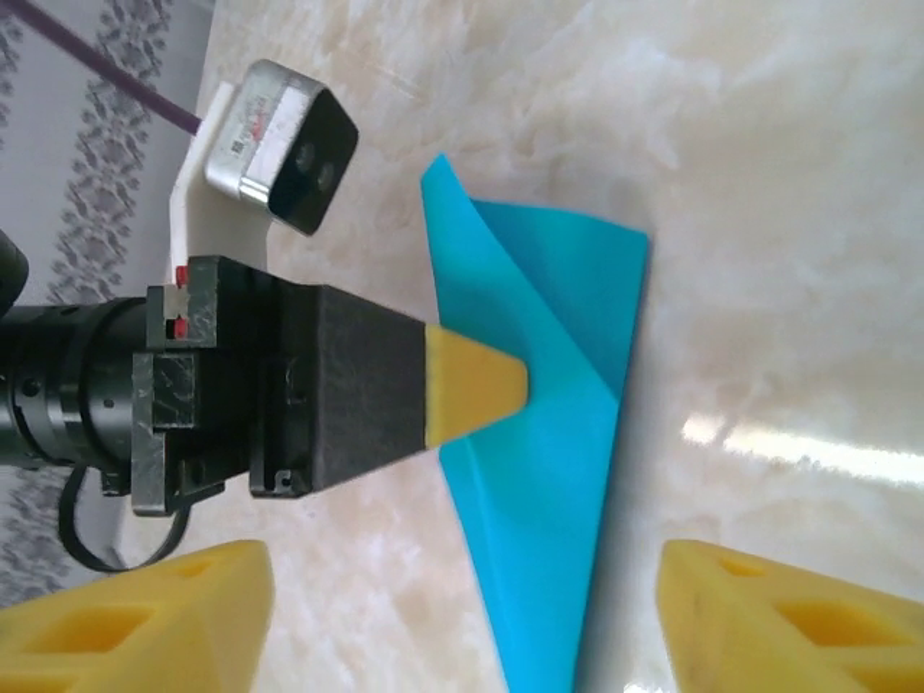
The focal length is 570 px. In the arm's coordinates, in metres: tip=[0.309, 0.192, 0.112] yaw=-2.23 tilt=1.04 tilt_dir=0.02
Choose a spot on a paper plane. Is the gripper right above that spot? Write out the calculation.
Paper plane: pixel (556, 462)
Spot straight below the gripper: (728, 544)
Error right in the image ≈ -0.043 m
Error up in the image ≈ 0.025 m
Image right, in the arm's axes = (cos(yaw), sin(yaw)) = (cos(-2.23), sin(-2.23)) = (-0.612, -0.790)
Image up, in the arm's axes = (-sin(yaw), cos(yaw)) = (0.790, -0.612)
Move = error right × image right + error up × image up = -0.043 × (-0.612, -0.790) + 0.025 × (0.790, -0.612) = (0.046, 0.019) m
Goal = tip + move = (0.309, 0.192) + (0.046, 0.019) = (0.355, 0.211) m
Distance to move = √(0.046² + 0.019²) = 0.050 m
Lined up (within 0.02 m)? 0.050 ≥ 0.02, so no
